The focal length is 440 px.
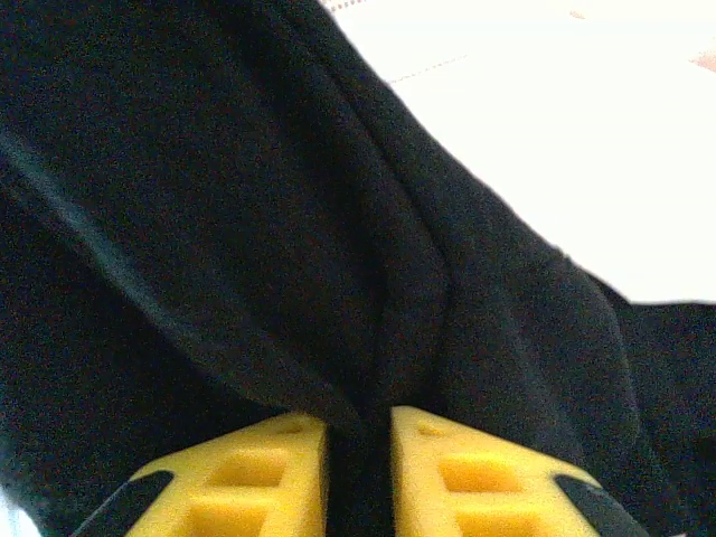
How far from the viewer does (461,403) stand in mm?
99

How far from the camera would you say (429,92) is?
1.749ft

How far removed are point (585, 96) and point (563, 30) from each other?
0.459 ft

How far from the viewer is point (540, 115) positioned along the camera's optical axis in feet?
1.57

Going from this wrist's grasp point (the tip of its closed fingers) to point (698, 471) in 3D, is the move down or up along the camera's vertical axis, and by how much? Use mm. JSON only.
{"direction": "down", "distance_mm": 78}

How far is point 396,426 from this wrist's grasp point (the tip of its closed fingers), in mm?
16

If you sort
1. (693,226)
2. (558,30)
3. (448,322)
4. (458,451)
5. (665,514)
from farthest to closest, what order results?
(558,30) > (693,226) > (665,514) > (448,322) > (458,451)

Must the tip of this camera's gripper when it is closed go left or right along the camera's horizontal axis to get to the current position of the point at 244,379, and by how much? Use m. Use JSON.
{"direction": "left", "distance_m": 0.021}

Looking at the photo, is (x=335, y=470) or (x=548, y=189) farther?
(x=548, y=189)

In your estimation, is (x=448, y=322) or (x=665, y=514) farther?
(x=665, y=514)

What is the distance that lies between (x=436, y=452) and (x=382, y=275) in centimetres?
3.8

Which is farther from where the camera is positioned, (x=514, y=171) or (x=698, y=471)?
(x=514, y=171)

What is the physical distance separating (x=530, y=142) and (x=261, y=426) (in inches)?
18.04

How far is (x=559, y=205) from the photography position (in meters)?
0.41

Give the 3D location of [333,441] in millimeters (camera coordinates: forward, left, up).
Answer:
(85, 4, -33)

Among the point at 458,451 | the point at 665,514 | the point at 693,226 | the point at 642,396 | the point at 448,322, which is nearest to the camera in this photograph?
the point at 458,451

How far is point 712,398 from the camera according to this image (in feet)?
0.88

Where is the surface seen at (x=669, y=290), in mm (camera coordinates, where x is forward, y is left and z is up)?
(343, -247, -17)

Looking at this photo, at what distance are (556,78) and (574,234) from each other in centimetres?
23.3

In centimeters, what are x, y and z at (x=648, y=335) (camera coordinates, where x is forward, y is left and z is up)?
(29.7, -19.9, -4.5)

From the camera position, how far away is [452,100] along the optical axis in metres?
0.52

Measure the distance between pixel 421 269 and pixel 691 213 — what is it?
1.325ft

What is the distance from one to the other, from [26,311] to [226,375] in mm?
37

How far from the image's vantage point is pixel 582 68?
513mm

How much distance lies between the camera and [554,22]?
57.5cm

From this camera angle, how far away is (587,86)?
1.620ft

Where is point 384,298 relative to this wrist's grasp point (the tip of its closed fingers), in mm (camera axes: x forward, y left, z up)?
(2, -5, 27)
